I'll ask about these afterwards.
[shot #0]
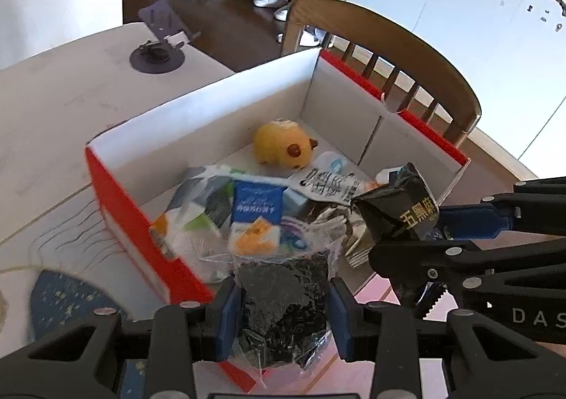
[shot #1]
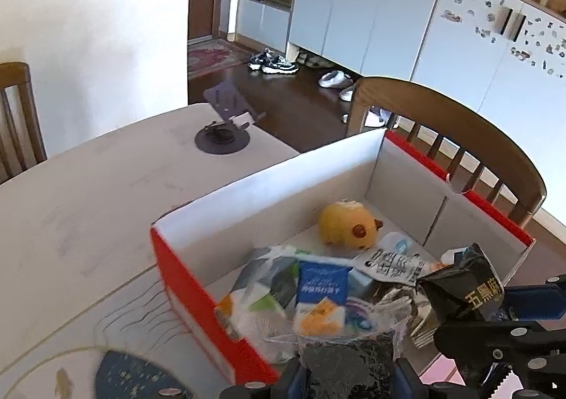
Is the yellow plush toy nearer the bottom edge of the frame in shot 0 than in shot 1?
No.
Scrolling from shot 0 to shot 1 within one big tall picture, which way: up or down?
Up.
